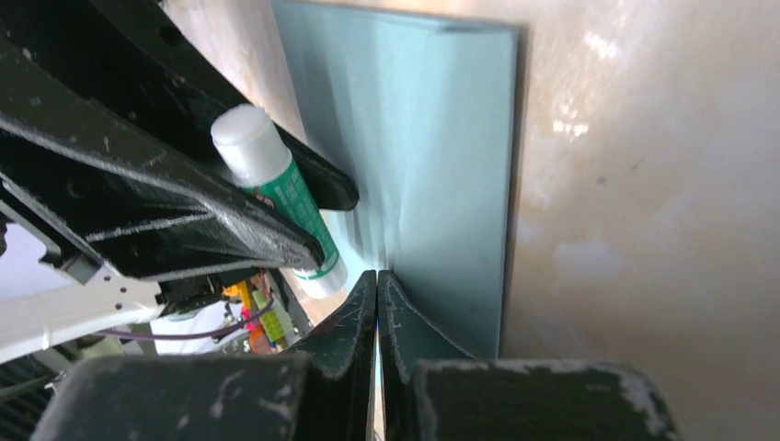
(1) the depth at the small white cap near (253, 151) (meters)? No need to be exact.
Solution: The small white cap near (253, 151) sits 0.11 meters from the camera.
